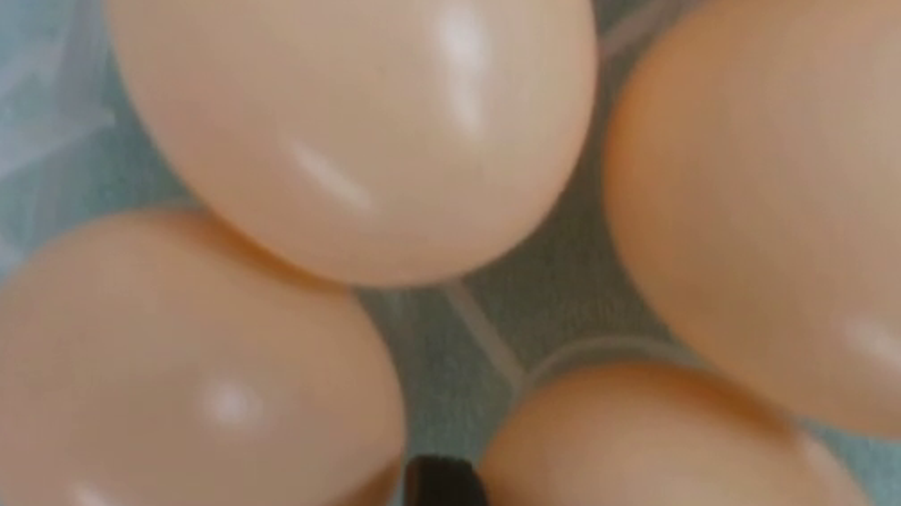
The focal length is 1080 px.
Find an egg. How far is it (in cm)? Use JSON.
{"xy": [354, 50], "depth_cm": 8.5}
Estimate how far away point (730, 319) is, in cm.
9.4
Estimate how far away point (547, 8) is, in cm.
8.8
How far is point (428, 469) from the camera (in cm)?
11.2
